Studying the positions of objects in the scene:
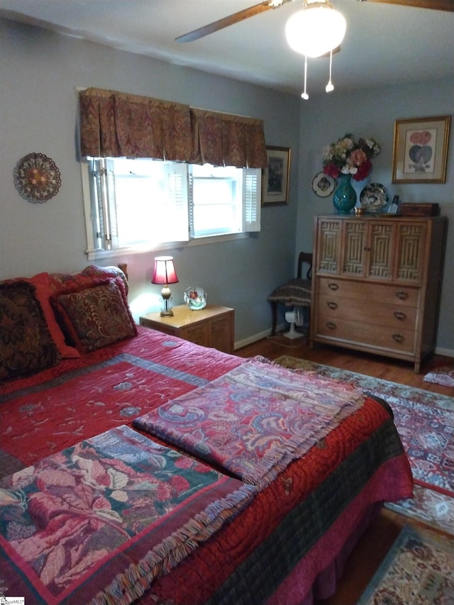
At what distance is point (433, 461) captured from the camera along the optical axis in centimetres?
259

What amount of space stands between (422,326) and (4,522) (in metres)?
3.37

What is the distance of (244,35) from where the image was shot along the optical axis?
277 centimetres

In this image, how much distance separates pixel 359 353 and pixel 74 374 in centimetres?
283

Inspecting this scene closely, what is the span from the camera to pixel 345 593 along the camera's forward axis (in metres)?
1.76

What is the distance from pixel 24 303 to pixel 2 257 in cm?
50

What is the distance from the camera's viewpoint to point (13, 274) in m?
2.68

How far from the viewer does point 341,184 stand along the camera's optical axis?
4320mm

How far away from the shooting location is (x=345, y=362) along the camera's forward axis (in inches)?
161

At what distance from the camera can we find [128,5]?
227 centimetres

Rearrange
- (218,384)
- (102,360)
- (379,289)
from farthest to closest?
(379,289), (102,360), (218,384)

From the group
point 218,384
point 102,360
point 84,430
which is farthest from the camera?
point 102,360

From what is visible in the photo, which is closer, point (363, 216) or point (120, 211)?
point (120, 211)

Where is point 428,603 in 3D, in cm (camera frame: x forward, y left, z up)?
(170, -75, -113)

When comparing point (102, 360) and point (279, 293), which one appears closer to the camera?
point (102, 360)

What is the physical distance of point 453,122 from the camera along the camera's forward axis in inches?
150

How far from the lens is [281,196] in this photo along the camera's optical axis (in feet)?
15.4

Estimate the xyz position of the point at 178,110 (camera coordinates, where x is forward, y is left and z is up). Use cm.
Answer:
(334, 36, 141)

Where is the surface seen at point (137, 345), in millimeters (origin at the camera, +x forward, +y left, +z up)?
(2693, 531, -252)

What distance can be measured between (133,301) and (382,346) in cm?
218

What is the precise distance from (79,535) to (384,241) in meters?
3.34

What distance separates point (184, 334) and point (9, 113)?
1703 mm

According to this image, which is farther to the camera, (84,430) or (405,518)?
(405,518)
